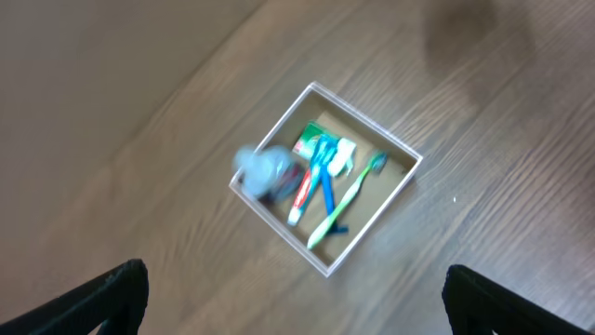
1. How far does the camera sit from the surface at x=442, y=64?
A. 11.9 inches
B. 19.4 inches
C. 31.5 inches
B.
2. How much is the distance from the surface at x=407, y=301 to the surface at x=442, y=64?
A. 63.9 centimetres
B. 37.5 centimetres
B.
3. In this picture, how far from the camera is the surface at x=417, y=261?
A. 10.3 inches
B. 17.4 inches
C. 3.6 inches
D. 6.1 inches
B.
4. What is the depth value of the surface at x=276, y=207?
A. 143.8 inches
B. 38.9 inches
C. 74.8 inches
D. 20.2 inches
D.
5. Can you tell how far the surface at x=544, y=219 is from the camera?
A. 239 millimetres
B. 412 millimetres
B.
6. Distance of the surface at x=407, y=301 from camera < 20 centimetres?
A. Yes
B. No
B.
